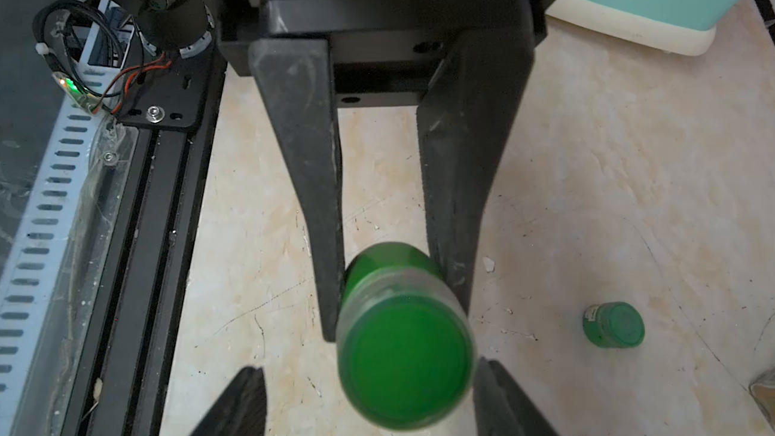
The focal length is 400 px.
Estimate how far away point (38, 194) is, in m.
0.33
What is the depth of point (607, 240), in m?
0.40
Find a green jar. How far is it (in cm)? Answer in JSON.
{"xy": [406, 348], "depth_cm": 9.2}
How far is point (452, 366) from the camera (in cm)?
9.2
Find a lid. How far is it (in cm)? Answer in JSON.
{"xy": [622, 322], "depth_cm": 33.0}
